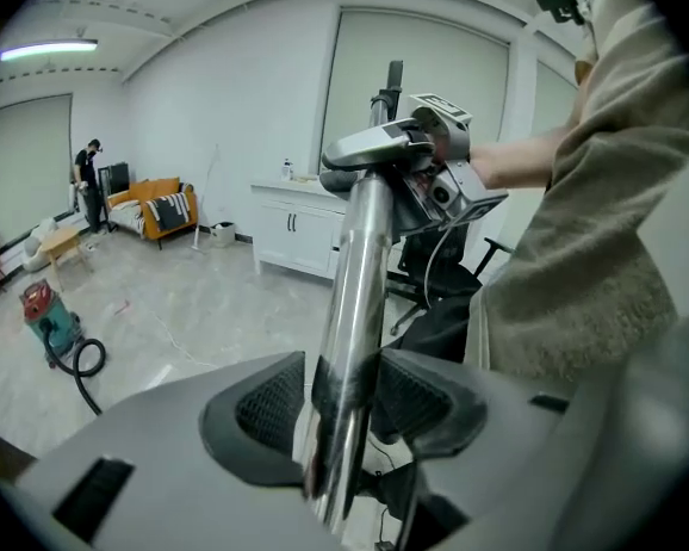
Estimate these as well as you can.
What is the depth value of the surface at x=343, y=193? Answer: approximately 201 mm
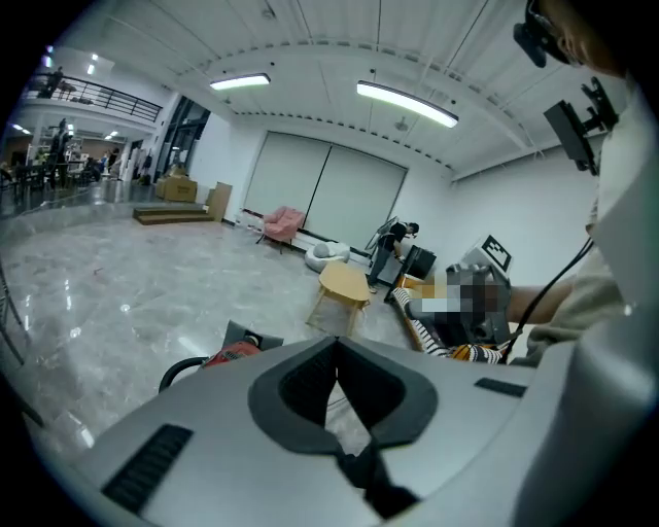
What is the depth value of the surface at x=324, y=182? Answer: approximately 3241 mm
